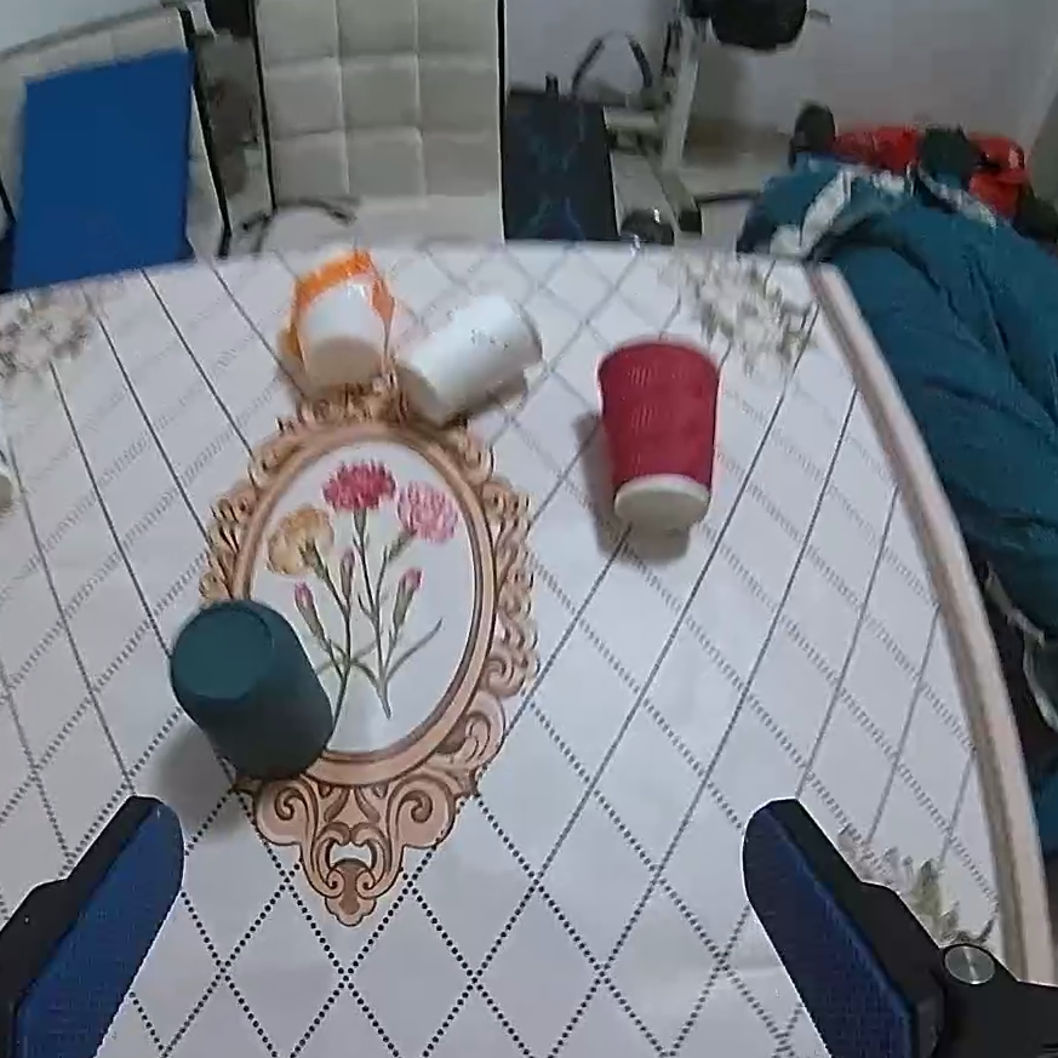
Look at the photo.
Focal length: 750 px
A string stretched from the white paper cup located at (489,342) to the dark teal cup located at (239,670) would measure 29 cm.
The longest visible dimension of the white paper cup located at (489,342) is 10 cm.
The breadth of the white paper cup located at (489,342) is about 6 cm.
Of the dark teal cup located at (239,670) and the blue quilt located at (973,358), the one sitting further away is the blue quilt.
